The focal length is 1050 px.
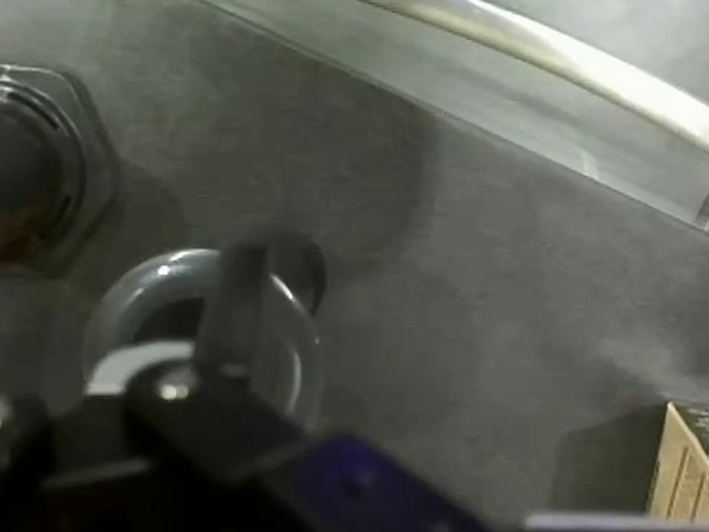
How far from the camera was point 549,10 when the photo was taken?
123.2cm

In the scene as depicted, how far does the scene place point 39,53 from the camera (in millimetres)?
465

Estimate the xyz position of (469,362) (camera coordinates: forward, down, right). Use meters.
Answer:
(0.487, 0.044, 0.053)

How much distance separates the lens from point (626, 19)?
1.232m

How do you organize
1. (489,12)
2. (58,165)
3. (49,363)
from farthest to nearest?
(489,12) > (49,363) > (58,165)

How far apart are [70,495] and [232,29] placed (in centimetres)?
37.0

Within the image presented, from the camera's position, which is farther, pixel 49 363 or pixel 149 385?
pixel 49 363

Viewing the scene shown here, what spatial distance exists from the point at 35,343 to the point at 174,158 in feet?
0.366

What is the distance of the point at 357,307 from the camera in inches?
19.05

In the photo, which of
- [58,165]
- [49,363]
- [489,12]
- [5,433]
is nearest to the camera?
[5,433]

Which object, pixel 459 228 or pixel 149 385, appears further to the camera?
pixel 459 228

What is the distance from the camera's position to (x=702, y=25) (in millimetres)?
1232

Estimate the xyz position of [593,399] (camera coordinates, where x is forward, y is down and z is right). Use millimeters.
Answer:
(488, 61, 110)

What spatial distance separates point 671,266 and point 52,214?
0.906 ft

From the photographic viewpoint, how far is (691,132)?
0.548 meters

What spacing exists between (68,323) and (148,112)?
10.7 cm

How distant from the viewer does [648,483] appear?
49.5cm

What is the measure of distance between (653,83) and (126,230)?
0.280m

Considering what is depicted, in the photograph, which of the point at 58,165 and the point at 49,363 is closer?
the point at 58,165

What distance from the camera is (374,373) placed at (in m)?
0.491

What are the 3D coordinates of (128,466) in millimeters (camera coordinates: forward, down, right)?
(113, 21, -24)

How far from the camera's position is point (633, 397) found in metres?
0.486

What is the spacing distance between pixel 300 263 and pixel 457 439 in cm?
11.1
